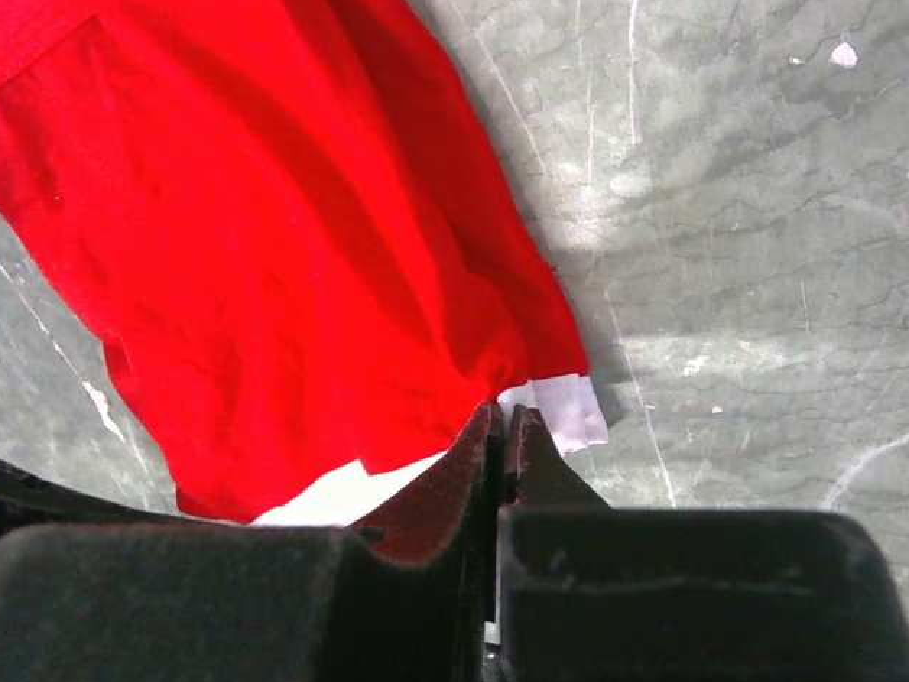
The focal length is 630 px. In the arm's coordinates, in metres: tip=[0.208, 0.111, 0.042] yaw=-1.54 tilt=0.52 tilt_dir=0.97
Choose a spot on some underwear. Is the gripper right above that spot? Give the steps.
Underwear: at (223, 150)
Where the gripper would land: (556, 364)
Error right in the image ≈ -0.106 m
Error up in the image ≈ 0.045 m
Image right, in the arm's axes = (cos(yaw), sin(yaw)) = (cos(-1.54), sin(-1.54)) = (0.031, -1.000)
Image up, in the arm's axes = (-sin(yaw), cos(yaw)) = (1.000, 0.031)
Move = error right × image right + error up × image up = -0.106 × (0.031, -1.000) + 0.045 × (1.000, 0.031) = (0.042, 0.107) m
Goal = tip + move = (0.208, 0.111) + (0.042, 0.107) = (0.250, 0.218) m
Distance to move = √(0.042² + 0.107²) = 0.115 m
Lined up (within 0.02 m)? 0.115 ≥ 0.02, so no
